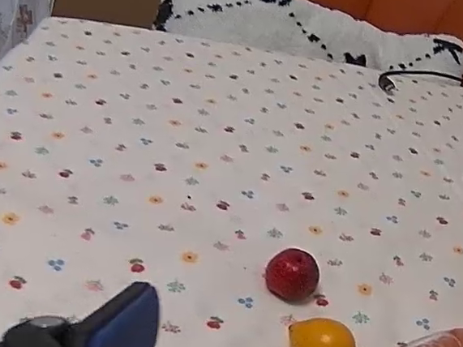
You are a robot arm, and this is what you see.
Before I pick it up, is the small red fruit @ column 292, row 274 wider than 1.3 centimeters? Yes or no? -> Yes
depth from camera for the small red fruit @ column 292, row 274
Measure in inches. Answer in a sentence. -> From the lens, the small red fruit @ column 292, row 274 is about 11.0 inches away.
